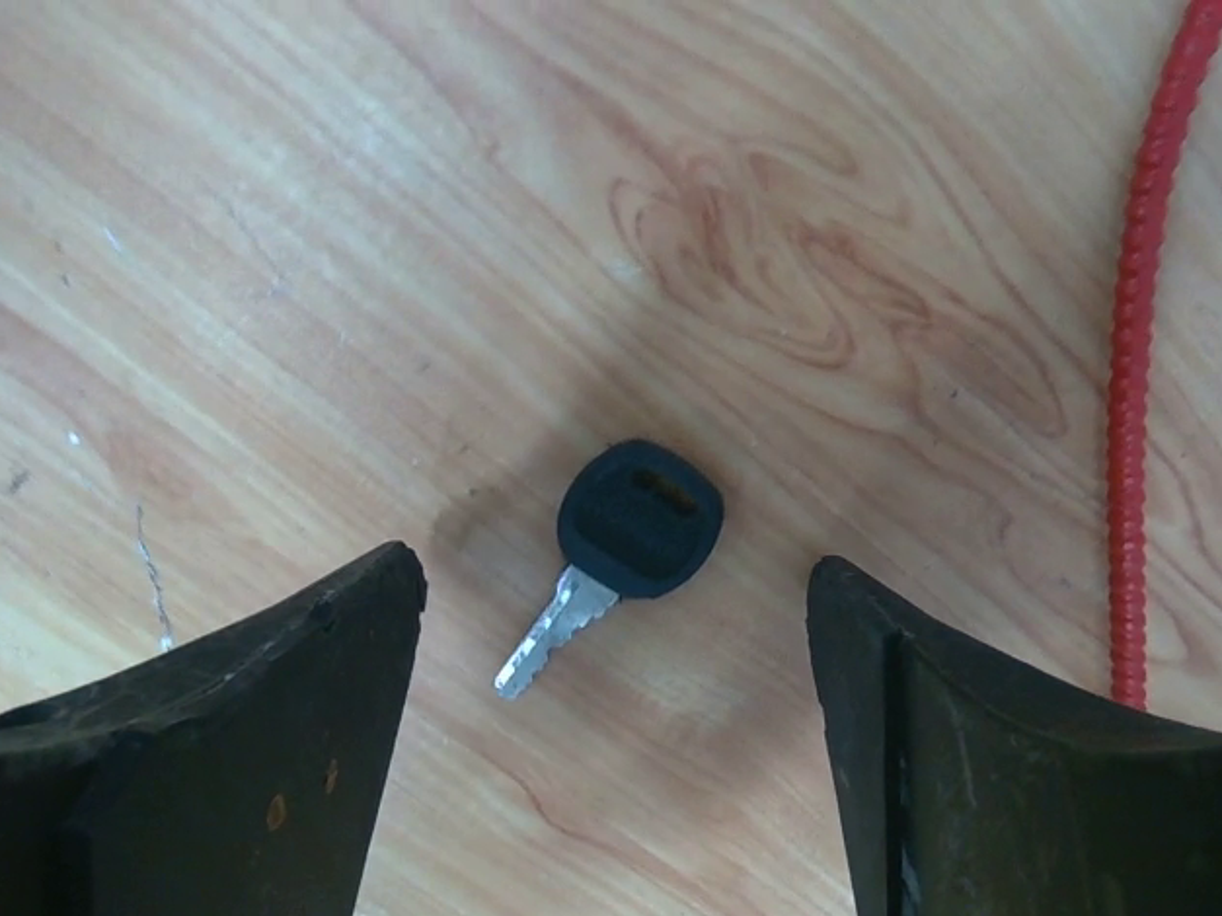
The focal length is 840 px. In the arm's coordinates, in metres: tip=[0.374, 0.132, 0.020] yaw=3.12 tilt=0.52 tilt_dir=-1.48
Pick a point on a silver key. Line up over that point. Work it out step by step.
Silver key: pixel (587, 599)
Where the gripper would land: (611, 564)
Offset right in the picture: about -0.005 m
Offset up in the picture: about -0.010 m
Picture right, in the arm's axes = (cos(yaw), sin(yaw)) = (cos(3.12), sin(3.12)) = (-1.000, 0.022)
Picture up, in the arm's axes = (-sin(yaw), cos(yaw)) = (-0.022, -1.000)
Move = offset right * picture right + offset up * picture up = -0.005 * (-1.000, 0.022) + (-0.010) * (-0.022, -1.000) = (0.005, 0.010) m
New position = tip + move = (0.374, 0.132) + (0.005, 0.010) = (0.379, 0.142) m
Distance to move = sqrt(0.005^2 + 0.010^2) = 0.011 m
Lined up before the move (within 0.02 m)? 0.011 < 0.02, so yes
